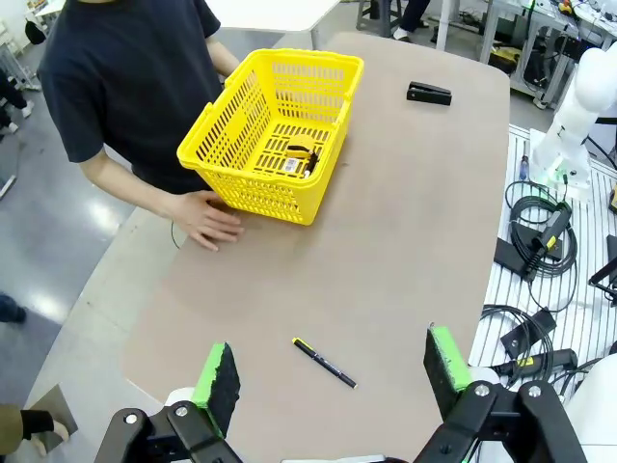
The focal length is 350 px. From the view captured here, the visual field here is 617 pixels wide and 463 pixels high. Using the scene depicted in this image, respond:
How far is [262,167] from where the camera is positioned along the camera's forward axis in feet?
2.519

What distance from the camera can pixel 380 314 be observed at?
0.591 metres

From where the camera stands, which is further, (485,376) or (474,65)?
(474,65)

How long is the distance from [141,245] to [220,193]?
4.337 ft

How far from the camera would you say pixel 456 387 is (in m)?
0.095

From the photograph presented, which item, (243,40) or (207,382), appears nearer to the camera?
(207,382)

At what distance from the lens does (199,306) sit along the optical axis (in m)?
0.629

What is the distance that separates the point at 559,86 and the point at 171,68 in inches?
97.94

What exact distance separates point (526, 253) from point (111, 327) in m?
1.774

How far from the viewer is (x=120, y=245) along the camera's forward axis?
1756mm

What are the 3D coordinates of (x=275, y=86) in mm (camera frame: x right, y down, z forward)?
(-76, -348, 767)

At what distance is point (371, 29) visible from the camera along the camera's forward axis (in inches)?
101.00

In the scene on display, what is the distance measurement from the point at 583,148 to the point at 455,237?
1.909 feet

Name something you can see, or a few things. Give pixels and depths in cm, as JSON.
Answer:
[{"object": "basket", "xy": [275, 131], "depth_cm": 81.7}, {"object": "small yellow-and-black tape measure", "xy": [304, 149], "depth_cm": 76.8}, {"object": "tabletop", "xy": [405, 222], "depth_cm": 67.4}]

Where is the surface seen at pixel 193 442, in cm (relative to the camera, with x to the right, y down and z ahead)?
(-3.0, 5.4, 7.6)

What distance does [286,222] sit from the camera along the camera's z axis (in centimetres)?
69.9

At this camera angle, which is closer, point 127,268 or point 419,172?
point 419,172

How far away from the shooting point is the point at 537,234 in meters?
0.763
